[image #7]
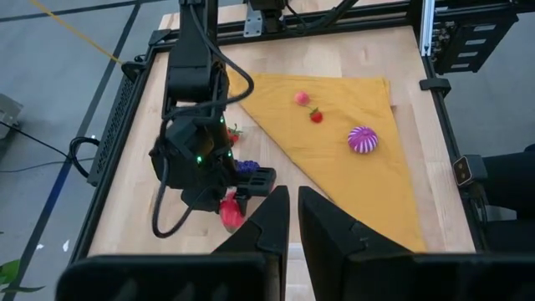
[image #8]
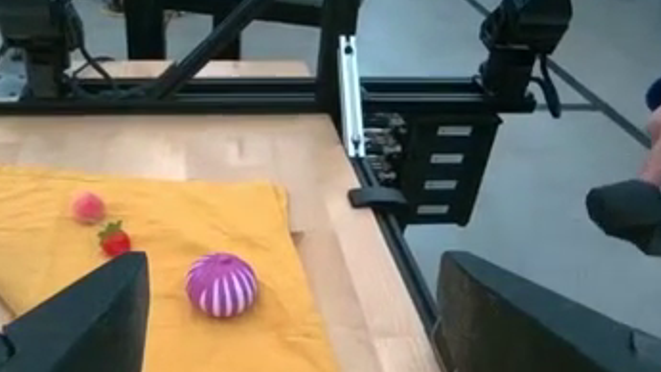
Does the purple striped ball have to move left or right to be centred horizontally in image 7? left
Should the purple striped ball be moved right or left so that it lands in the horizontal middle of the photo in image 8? right
